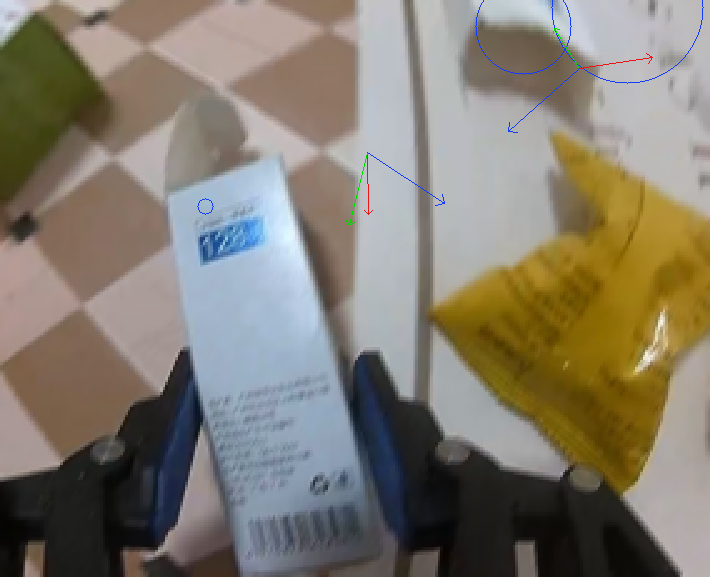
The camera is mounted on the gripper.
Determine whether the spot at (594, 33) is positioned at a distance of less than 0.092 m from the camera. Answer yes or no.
no
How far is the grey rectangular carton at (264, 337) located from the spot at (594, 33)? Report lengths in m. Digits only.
0.198
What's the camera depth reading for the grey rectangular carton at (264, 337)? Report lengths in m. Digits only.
0.101
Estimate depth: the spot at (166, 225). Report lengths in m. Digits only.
0.152
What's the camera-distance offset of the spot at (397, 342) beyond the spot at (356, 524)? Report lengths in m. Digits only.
0.051
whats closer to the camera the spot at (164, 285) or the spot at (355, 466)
spot at (355, 466)
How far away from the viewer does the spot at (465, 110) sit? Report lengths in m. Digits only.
0.159
